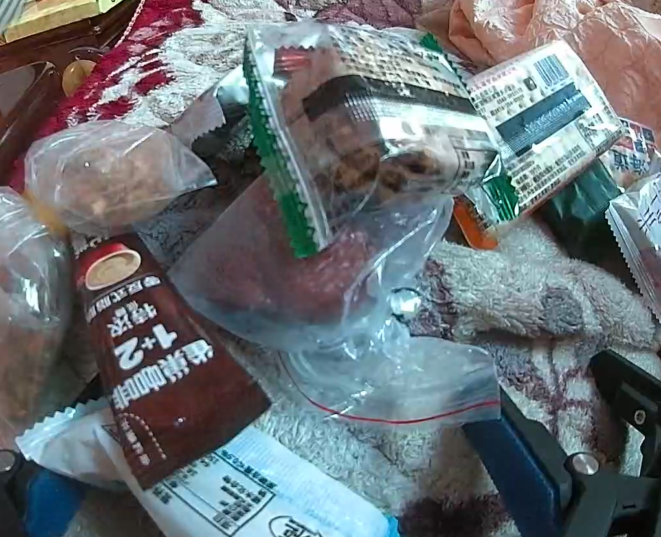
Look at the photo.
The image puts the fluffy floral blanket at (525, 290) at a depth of 5 inches.
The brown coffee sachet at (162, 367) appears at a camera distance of 3 inches.
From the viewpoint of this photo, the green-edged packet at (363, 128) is 3 inches away.
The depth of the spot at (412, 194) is 3 inches.
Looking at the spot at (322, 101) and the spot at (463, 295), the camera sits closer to the spot at (322, 101).
